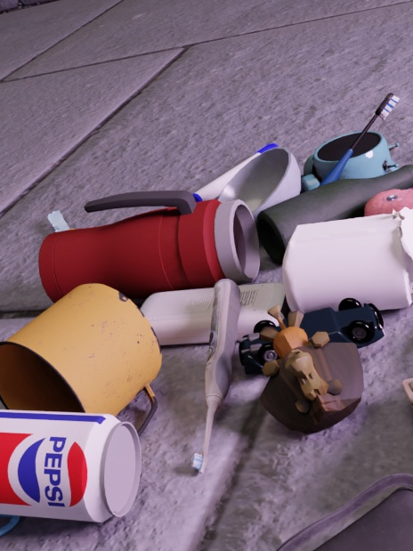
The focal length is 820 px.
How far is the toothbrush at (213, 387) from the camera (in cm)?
62.0
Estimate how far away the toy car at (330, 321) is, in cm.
62.7
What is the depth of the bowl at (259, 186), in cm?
84.5
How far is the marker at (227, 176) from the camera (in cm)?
97.6
